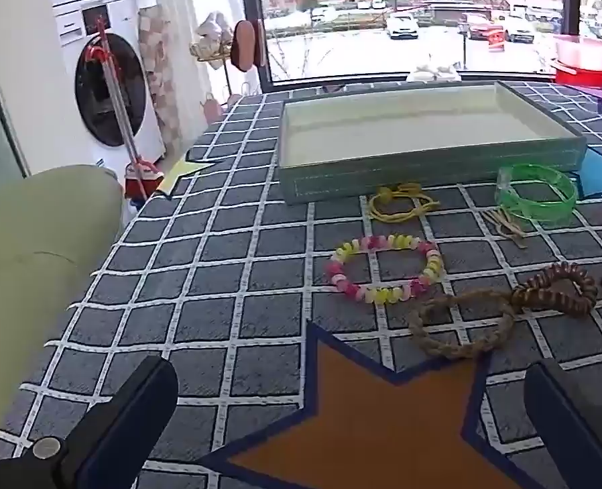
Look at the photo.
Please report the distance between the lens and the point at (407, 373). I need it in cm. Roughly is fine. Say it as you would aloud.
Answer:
twenty centimetres
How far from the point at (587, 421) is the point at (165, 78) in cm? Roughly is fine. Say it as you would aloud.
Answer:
two hundred fifteen centimetres
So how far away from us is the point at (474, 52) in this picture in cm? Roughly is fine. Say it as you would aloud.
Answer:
one hundred ninety-five centimetres
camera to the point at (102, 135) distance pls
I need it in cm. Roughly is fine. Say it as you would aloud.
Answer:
one hundred fifty centimetres
